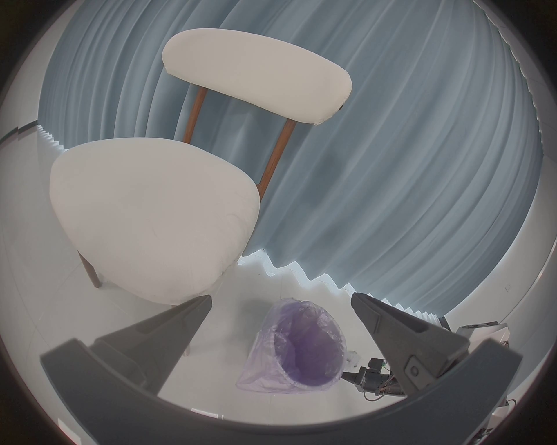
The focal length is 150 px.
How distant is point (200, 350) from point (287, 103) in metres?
0.72

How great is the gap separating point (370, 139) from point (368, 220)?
0.34m

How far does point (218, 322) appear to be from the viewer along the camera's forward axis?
444mm

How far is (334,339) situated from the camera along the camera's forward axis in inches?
14.84

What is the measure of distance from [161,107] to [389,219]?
1023mm

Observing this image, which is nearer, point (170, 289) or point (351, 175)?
point (170, 289)

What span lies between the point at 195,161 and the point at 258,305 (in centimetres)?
57.1

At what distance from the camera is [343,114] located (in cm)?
40.8

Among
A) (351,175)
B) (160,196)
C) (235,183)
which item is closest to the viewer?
(160,196)

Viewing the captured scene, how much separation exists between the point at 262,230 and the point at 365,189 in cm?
46.6

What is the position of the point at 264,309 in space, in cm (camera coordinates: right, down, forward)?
(-5.8, 36.5, 58.0)

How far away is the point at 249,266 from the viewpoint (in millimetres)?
730

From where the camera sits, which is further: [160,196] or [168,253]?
[160,196]

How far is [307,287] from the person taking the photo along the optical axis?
79.8 centimetres

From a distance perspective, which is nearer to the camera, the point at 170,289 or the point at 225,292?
the point at 170,289

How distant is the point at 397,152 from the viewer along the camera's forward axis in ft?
1.50

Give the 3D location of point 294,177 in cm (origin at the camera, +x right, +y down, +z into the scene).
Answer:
(5.7, -16.6, 53.1)

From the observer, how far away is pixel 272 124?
0.43 meters

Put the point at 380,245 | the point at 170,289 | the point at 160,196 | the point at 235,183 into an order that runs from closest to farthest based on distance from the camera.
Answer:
the point at 170,289 < the point at 160,196 < the point at 235,183 < the point at 380,245

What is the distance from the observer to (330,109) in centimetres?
24.3

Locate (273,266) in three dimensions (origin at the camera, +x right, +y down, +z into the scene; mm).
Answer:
(-29, 237, 795)

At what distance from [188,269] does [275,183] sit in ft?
1.49

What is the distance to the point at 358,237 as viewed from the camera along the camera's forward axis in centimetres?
64.3
